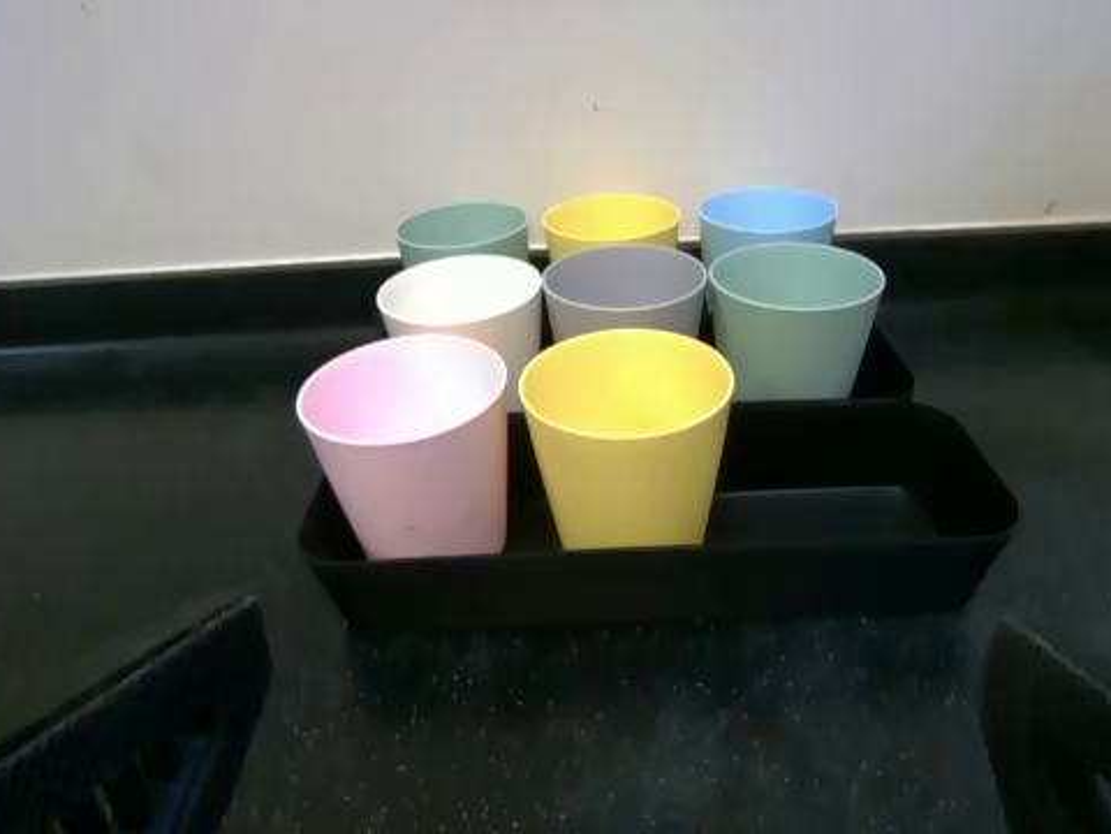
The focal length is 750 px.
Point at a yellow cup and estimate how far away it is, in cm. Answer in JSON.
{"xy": [628, 390], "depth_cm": 29.7}
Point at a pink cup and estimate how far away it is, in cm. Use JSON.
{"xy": [401, 404], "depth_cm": 31.3}
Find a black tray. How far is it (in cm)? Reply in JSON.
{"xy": [864, 506], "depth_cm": 33.4}
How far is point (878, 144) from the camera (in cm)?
46.4
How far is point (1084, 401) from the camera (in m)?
0.403
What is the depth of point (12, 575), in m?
0.336
